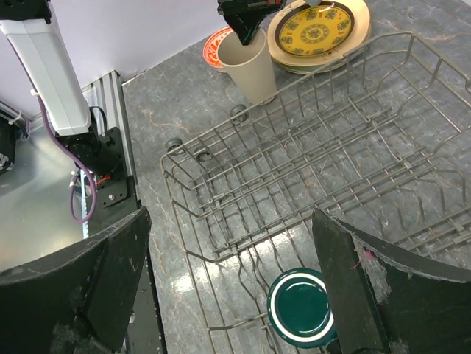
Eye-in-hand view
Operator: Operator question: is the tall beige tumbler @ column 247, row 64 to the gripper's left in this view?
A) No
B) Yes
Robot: A
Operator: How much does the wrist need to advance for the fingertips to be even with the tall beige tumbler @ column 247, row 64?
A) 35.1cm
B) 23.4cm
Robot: A
